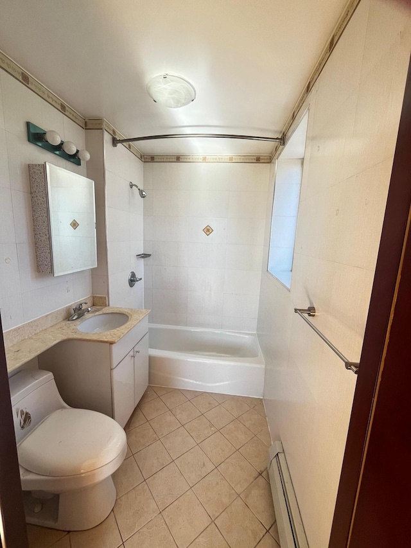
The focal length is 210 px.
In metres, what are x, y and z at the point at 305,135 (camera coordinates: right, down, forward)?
(0.69, -0.95, 1.45)

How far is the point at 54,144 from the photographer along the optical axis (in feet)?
4.34

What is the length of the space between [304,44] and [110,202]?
5.57 ft

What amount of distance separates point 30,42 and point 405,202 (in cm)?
174

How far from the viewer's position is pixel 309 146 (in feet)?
3.77

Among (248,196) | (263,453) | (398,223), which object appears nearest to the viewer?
(398,223)

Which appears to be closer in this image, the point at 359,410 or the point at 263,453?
the point at 359,410

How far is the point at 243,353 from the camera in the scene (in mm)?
2680

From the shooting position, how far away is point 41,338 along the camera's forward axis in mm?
1364

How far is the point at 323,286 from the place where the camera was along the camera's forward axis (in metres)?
0.90

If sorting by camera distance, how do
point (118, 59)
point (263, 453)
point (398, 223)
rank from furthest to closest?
point (263, 453) > point (118, 59) > point (398, 223)

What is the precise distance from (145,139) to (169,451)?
8.01 ft

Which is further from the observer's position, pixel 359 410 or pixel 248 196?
pixel 248 196

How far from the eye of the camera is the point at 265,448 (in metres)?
1.57

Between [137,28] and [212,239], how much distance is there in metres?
1.87

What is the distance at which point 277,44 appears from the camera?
1008 millimetres

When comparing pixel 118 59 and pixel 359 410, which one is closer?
pixel 359 410

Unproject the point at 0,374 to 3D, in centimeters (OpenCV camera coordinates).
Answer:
(-50, 24, 51)

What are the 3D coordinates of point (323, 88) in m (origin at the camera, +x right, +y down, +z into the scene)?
(0.57, -0.89, 1.01)

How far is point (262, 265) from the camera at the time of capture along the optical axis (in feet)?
8.56

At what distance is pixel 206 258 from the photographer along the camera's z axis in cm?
270

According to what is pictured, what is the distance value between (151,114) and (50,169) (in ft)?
2.91

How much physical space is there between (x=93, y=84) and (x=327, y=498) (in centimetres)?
239
